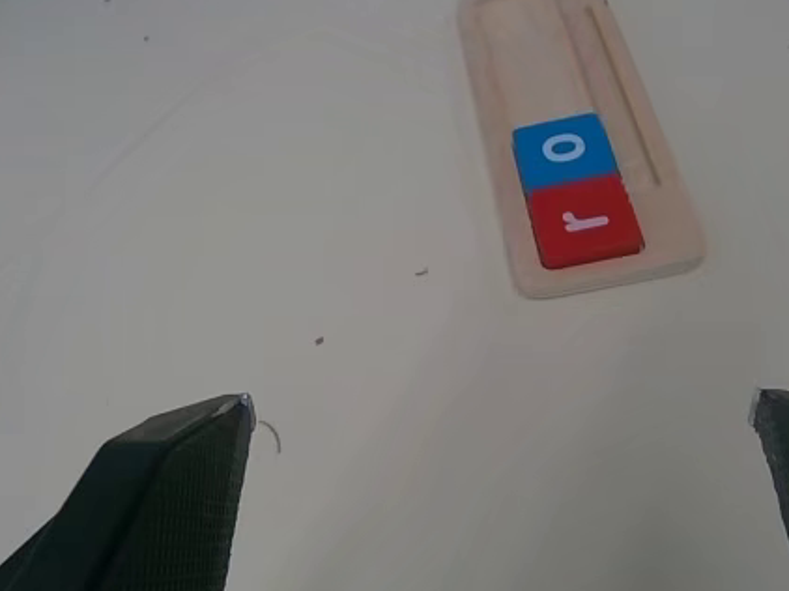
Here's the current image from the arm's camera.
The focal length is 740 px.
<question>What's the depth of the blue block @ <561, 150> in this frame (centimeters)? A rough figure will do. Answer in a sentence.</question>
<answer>From the viewpoint of this photo, the blue block @ <561, 150> is 26 cm away.</answer>
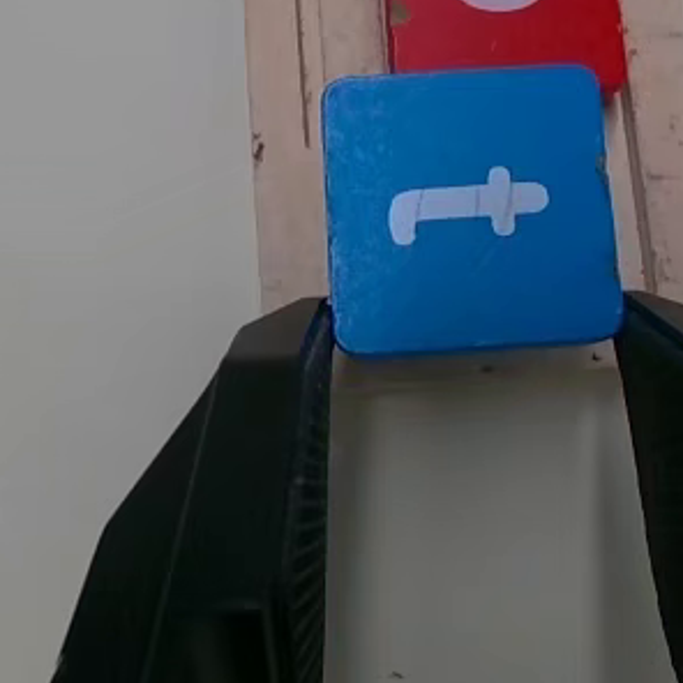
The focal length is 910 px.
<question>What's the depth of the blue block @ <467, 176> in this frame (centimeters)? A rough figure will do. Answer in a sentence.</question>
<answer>From the viewpoint of this photo, the blue block @ <467, 176> is 10 cm away.</answer>
